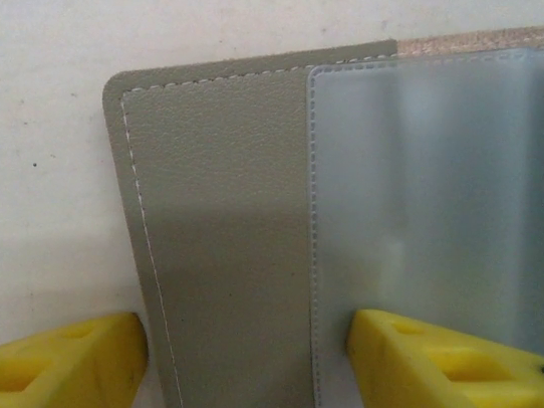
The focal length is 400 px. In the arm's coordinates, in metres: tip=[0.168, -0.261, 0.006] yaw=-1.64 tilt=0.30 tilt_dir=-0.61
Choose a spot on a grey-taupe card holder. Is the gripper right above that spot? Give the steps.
Grey-taupe card holder: at (226, 223)
Where the gripper would land: (243, 329)
Offset right in the image ≈ -0.005 m
Offset up in the image ≈ 0.029 m
Image right, in the arm's axes = (cos(yaw), sin(yaw)) = (cos(-1.64), sin(-1.64)) = (-0.069, -0.998)
Image up, in the arm's axes = (-sin(yaw), cos(yaw)) = (0.998, -0.069)
Move = offset right × image right + offset up × image up = -0.005 × (-0.069, -0.998) + 0.029 × (0.998, -0.069) = (0.029, 0.003) m
Goal = tip + move = (0.168, -0.261) + (0.029, 0.003) = (0.197, -0.258) m
Length of the move = √(0.029² + 0.003²) = 0.029 m
Lined up (within 0.02 m)? 0.029 ≥ 0.02, so no
